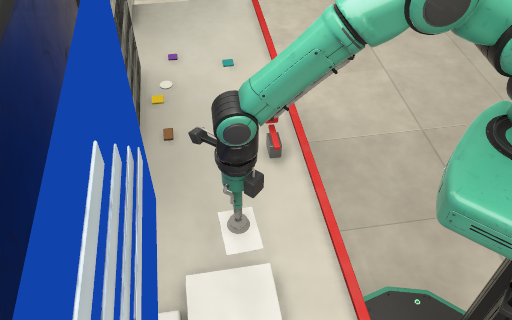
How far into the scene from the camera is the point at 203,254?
113.3cm

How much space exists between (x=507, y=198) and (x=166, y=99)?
3.687 feet

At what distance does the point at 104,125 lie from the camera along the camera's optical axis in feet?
1.416

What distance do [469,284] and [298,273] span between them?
3.878ft

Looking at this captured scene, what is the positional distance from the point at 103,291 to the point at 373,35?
43.5 cm

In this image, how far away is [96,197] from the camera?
1.120ft

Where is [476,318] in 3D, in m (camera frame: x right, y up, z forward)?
(0.540, -0.388, 1.126)

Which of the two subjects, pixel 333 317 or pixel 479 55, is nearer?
pixel 333 317

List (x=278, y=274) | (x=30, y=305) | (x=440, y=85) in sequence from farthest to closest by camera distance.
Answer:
(x=440, y=85) > (x=278, y=274) > (x=30, y=305)

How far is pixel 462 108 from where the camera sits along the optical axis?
274.6 cm

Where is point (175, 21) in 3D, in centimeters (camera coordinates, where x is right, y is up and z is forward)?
(-33.6, 57.8, 192.0)

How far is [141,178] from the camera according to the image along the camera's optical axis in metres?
0.603

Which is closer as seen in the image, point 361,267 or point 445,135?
point 361,267

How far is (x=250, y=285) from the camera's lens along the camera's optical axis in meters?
1.035

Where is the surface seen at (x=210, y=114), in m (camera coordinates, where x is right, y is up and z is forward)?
(-0.149, 0.149, 1.504)

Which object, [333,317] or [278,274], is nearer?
[333,317]

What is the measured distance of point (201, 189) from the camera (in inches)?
50.37

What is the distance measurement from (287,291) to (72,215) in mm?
837

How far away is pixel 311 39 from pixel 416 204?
1.823m

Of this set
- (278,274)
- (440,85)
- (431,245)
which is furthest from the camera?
(440,85)

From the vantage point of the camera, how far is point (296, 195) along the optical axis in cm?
126.7

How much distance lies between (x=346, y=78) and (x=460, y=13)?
96.17 inches

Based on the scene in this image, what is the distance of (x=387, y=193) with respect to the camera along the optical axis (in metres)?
2.280
